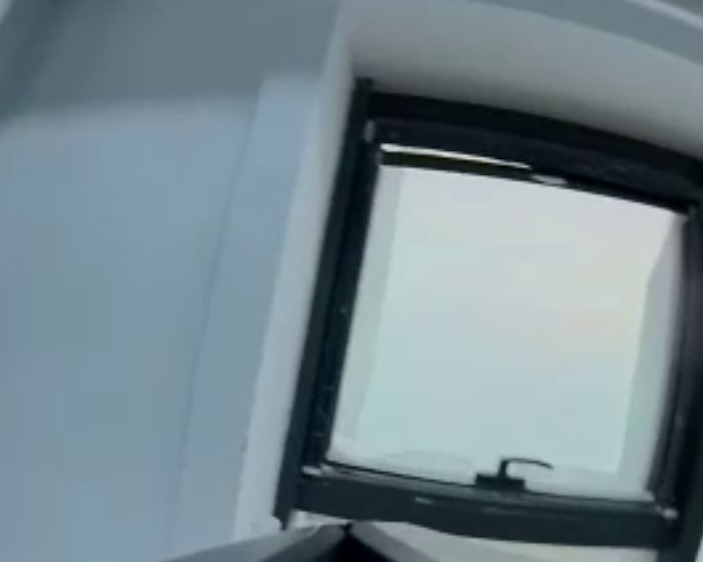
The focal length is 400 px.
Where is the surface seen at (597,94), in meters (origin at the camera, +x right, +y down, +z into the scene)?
(0.525, -0.405, 0.758)

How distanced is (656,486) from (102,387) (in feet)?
3.778

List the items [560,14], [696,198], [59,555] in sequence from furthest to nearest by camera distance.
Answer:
[696,198]
[560,14]
[59,555]

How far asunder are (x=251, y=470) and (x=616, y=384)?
81.4cm

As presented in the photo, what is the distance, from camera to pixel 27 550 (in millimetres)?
479

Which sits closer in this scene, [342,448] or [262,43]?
[262,43]

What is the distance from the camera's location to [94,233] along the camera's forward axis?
0.587 m

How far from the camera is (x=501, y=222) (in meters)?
0.902

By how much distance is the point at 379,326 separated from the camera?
34.80 inches

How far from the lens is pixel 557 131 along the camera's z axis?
0.867 m

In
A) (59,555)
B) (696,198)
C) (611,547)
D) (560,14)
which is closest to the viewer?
(59,555)

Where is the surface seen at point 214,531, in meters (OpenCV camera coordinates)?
(-0.187, 0.343, 0.470)

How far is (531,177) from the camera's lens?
2.788 feet

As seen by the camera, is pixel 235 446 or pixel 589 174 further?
pixel 589 174

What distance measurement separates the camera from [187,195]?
58.2 cm

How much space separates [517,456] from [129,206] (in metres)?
0.917

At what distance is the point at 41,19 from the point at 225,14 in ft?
1.709

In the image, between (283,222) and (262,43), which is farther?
(262,43)

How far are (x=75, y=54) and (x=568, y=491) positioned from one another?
1433 millimetres

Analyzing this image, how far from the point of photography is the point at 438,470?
0.815m

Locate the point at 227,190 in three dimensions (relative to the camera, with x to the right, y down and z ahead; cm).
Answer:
(-18.3, -13.7, 57.7)

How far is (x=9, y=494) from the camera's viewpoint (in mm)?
503

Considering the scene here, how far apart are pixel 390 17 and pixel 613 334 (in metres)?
0.825
